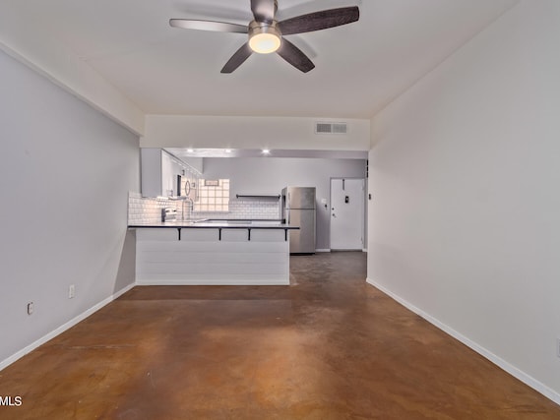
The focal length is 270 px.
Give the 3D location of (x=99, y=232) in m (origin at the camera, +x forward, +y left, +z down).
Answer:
(2.95, 2.03, 0.26)

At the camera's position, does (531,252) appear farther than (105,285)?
No

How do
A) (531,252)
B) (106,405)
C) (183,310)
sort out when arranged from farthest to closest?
(183,310), (531,252), (106,405)

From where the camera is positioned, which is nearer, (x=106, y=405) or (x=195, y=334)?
(x=106, y=405)

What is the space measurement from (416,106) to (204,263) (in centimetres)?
345

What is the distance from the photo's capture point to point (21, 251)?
6.34ft

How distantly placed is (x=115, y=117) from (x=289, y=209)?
4475 millimetres

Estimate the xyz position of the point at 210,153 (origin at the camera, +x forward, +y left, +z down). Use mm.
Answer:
(4449, 1171, -932)

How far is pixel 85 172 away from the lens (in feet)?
8.70

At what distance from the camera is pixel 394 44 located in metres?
2.38

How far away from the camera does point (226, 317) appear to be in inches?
113

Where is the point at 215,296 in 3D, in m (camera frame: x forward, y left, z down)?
(3.54, 0.87, 1.15)

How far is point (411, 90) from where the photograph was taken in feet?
10.4

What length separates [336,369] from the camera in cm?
196

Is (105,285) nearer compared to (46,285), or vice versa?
(46,285)

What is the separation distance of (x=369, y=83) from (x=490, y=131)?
137cm

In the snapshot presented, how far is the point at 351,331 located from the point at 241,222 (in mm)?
4105

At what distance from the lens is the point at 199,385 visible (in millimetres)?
1731

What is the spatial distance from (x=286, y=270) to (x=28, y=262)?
3.04 m

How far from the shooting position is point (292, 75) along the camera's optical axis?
9.28 feet

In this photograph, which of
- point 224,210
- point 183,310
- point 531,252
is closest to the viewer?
point 531,252

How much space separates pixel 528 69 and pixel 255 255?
344 cm

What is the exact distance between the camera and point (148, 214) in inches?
164
